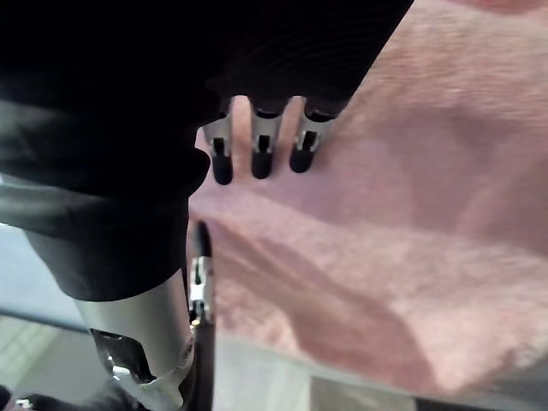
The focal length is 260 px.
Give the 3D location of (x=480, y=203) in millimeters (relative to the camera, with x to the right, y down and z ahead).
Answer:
(151, -7, 183)

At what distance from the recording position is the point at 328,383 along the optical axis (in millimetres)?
381

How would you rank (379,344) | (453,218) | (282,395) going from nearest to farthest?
1. (453,218)
2. (379,344)
3. (282,395)

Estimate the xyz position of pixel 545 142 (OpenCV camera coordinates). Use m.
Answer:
(0.168, -0.043, 0.154)

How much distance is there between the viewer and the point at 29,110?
0.125 feet

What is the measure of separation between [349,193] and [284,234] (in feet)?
0.212

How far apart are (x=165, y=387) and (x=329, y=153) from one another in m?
0.154

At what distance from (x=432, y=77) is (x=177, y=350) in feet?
0.602

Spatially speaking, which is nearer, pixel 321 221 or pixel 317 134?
pixel 317 134

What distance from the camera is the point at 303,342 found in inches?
12.97

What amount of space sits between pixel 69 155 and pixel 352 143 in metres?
0.160

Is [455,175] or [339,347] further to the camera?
[339,347]

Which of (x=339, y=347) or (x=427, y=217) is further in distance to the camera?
(x=339, y=347)

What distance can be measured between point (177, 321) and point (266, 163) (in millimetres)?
112

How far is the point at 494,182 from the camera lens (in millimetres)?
173

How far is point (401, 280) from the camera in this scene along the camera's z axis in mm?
237

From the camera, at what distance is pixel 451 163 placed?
0.558 feet

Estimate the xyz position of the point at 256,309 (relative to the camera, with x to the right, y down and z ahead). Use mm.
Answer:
(-14, 113, 302)

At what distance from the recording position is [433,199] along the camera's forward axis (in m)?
0.186

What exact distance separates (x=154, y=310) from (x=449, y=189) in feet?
0.649

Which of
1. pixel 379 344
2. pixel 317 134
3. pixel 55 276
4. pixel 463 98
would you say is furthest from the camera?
pixel 379 344

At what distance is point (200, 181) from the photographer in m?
0.065

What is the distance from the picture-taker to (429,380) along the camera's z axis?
330mm
